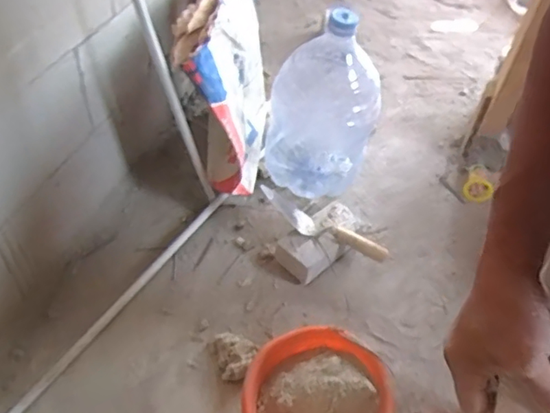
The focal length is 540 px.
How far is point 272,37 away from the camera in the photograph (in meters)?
1.689

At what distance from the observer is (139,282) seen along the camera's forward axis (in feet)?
3.661

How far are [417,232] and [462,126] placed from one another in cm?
43.2

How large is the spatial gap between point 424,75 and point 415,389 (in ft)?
3.253

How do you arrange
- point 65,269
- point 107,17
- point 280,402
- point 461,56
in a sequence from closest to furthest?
1. point 280,402
2. point 107,17
3. point 65,269
4. point 461,56

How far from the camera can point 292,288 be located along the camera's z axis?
3.683ft

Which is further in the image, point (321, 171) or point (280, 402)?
point (321, 171)

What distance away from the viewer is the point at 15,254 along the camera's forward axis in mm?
981

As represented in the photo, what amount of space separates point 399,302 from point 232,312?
0.338 m

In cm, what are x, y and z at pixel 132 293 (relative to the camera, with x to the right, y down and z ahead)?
(-27.8, 16.8, 109.3)

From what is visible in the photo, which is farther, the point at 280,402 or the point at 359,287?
the point at 359,287

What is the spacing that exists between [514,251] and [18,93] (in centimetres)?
75.7

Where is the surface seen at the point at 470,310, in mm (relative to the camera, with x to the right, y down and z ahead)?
(142, 75, 387)

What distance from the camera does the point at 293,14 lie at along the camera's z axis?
1.757 meters

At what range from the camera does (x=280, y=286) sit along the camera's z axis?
1.127m

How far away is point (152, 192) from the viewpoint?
123.5 cm

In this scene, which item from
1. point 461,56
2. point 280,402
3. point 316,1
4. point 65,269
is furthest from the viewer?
point 316,1

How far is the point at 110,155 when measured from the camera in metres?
1.162

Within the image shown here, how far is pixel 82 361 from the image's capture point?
99.2cm

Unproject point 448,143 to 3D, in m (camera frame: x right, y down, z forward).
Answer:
(0.474, -0.170, 1.431)

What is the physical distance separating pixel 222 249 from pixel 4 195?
43.8cm

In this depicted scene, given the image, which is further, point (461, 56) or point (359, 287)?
point (461, 56)

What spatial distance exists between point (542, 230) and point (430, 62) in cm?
138.9
